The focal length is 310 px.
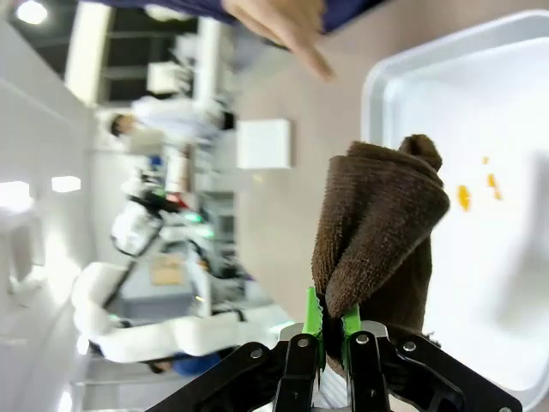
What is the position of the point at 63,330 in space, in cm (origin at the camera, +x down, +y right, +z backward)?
(148.5, -265.0, -322.7)

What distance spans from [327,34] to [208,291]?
220.0cm

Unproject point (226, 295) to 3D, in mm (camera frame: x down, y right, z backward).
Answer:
(678, -371, -2571)

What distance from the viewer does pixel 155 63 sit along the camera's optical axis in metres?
5.69

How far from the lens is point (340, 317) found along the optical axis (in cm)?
11.8

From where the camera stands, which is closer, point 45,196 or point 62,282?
point 45,196

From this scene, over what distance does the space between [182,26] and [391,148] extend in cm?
663.4

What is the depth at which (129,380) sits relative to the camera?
11.627 ft

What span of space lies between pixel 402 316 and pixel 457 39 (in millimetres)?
272

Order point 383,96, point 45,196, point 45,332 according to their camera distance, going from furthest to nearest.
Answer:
point 45,196, point 45,332, point 383,96

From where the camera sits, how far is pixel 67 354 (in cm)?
315.2

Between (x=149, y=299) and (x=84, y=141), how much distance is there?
3.18 meters

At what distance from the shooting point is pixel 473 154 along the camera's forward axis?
0.852ft

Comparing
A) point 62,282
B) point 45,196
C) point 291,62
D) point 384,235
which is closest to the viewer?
point 384,235

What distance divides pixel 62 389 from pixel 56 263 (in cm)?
159.1

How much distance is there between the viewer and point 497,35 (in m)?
0.20

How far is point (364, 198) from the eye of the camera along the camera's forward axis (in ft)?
0.40

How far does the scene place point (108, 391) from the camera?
3.23m

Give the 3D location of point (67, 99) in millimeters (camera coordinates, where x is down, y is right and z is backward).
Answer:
(-1682, -2933, -3653)

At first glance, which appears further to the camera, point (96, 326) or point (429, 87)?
point (96, 326)

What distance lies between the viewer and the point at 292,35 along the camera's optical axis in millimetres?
248

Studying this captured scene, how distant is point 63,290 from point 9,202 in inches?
69.46

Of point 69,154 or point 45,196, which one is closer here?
point 45,196
